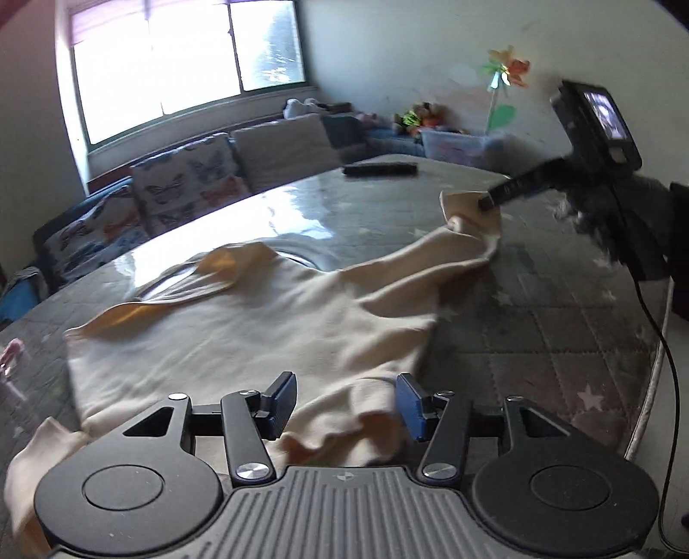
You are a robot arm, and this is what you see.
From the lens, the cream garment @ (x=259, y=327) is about 10.3 inches away.
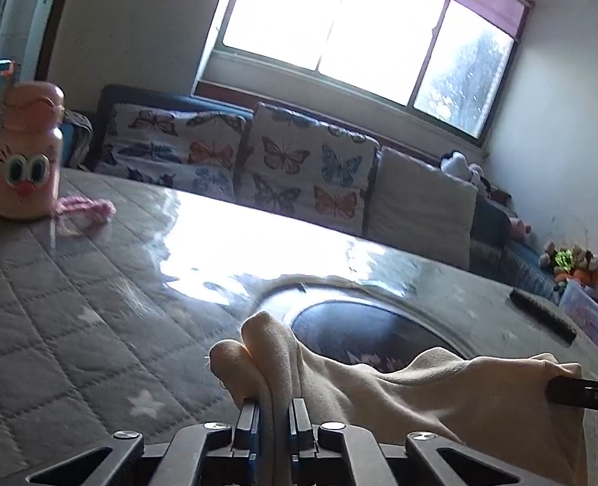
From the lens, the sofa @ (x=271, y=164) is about 72.2 inches away.
